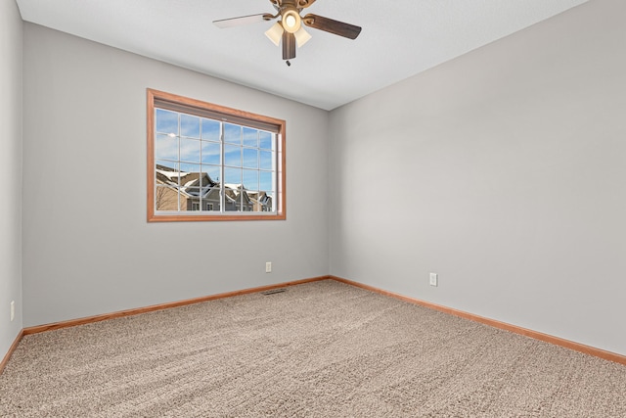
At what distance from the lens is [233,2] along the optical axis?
2188mm

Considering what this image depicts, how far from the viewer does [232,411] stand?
4.91ft

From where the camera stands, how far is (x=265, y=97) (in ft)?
12.6

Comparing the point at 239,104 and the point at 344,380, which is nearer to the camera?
the point at 344,380

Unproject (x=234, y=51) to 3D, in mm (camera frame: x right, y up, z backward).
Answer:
(-741, 1482, -2857)

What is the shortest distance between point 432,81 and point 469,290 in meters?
2.12

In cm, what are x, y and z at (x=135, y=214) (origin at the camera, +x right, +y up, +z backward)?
(-170, -6, -291)

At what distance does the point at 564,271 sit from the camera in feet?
7.39

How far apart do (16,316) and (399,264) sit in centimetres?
342

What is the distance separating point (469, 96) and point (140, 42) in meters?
3.04

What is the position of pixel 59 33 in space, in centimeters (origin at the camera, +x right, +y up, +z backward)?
(-213, 147, -255)

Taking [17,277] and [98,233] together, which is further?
[98,233]

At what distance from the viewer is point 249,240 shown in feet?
12.1

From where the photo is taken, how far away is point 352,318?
9.27 ft

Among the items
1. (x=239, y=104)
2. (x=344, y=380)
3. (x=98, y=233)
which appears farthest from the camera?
(x=239, y=104)

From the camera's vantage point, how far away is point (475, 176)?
9.16 feet

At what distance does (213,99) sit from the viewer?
11.2 ft

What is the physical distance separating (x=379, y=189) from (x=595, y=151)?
1992mm

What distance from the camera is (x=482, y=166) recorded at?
9.00 ft

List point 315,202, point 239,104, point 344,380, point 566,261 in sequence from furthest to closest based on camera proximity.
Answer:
point 315,202 > point 239,104 > point 566,261 > point 344,380

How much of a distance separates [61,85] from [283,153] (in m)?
2.27

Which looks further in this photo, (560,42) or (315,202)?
(315,202)

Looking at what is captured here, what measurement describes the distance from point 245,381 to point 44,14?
3.07 metres
